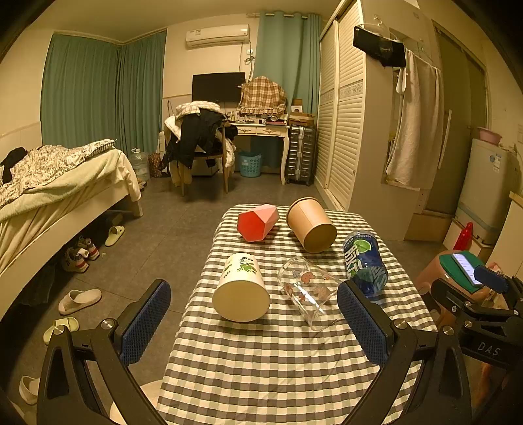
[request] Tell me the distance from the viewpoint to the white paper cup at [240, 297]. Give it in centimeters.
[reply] 22.9 centimeters.
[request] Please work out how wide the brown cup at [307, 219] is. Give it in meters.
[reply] 0.072 meters.
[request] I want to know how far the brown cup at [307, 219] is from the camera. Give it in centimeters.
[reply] 37.3 centimeters.
